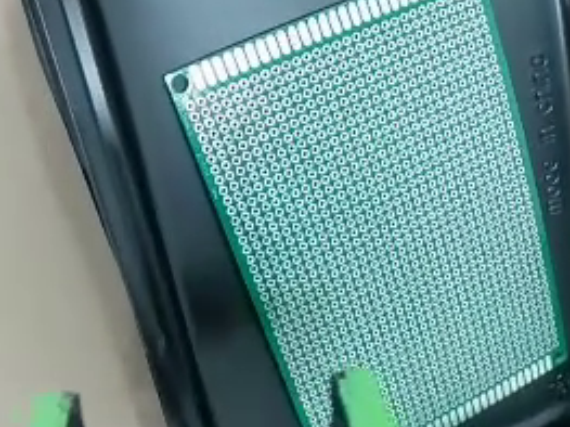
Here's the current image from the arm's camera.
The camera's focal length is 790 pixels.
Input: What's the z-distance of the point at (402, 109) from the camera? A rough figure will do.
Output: 0.18 m from the camera.
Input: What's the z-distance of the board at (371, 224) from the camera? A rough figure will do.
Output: 0.19 m from the camera.
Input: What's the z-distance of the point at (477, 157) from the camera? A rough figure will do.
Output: 0.19 m from the camera.
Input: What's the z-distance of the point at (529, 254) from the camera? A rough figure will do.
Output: 0.20 m from the camera.
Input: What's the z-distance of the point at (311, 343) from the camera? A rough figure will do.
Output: 0.19 m from the camera.
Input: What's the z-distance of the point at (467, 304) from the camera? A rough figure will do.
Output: 0.20 m from the camera.
